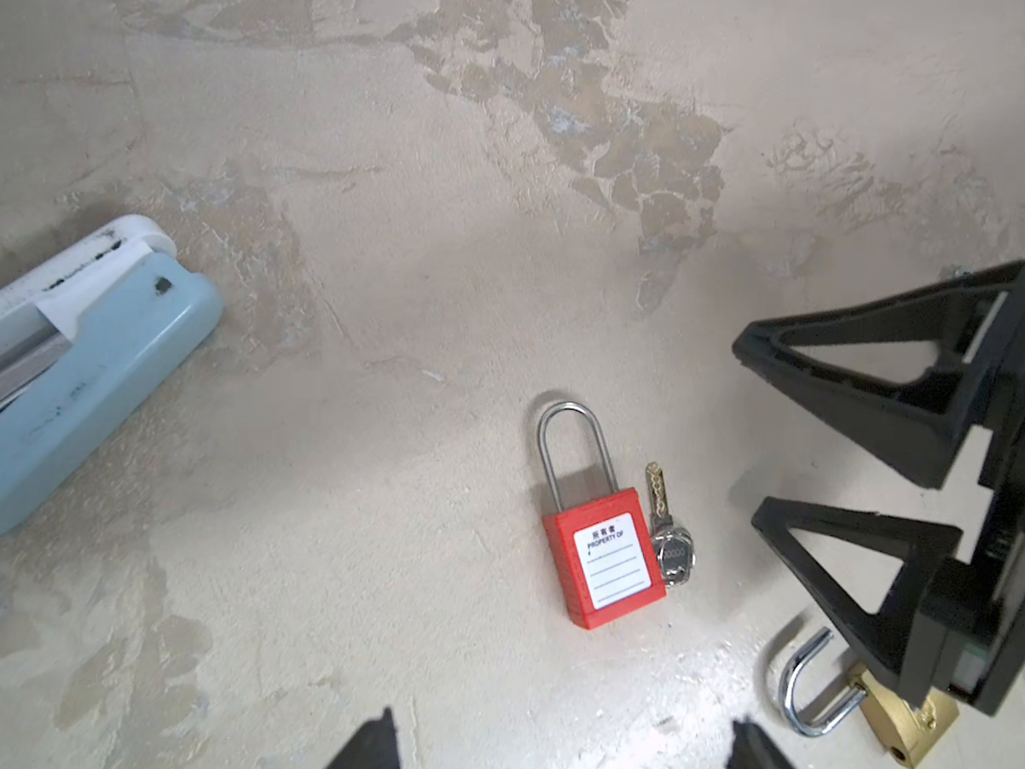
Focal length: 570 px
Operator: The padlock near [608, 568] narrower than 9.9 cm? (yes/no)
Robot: yes
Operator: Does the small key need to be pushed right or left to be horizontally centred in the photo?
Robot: left
